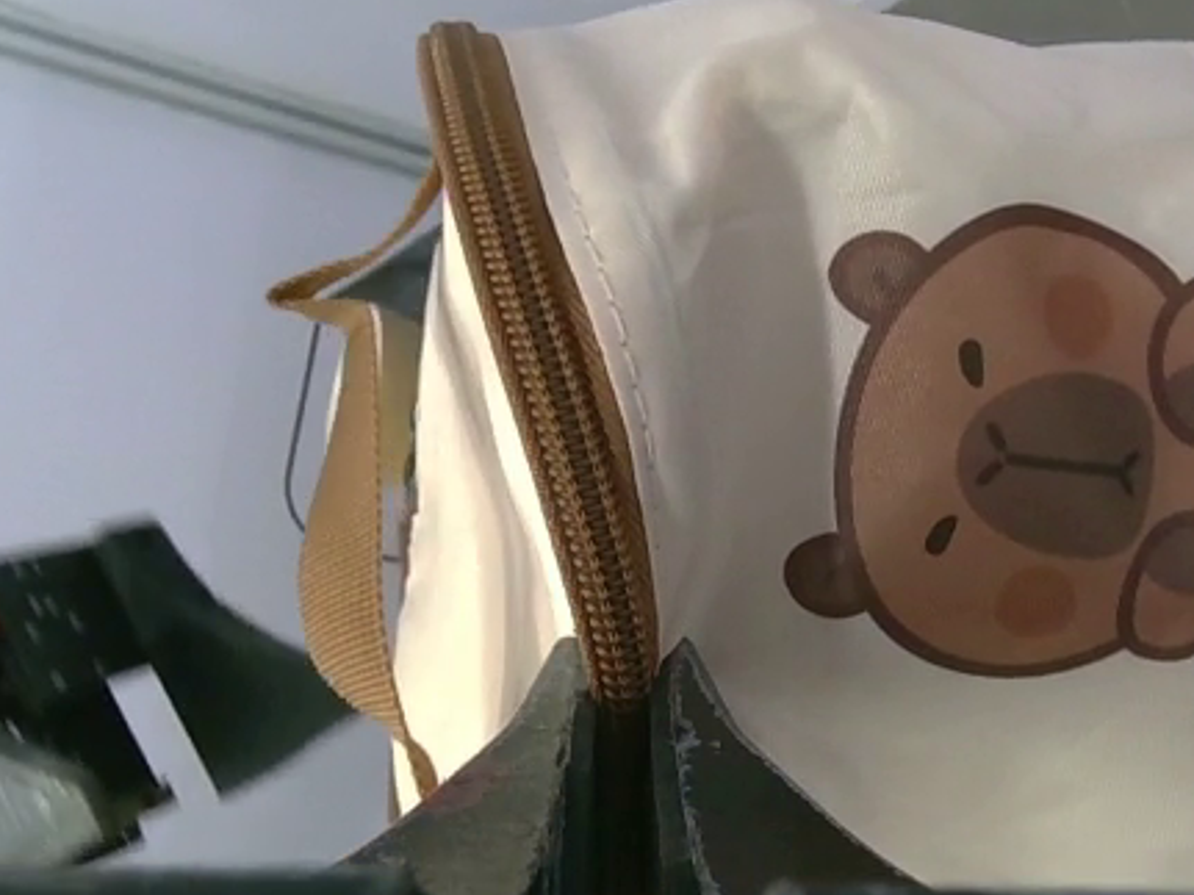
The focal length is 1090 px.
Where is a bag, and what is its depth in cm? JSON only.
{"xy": [1051, 414], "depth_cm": 16.5}
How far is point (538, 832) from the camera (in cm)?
8.2
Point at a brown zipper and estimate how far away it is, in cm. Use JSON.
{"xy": [538, 325], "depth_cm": 12.0}
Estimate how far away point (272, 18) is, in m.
0.775
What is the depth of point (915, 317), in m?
0.162
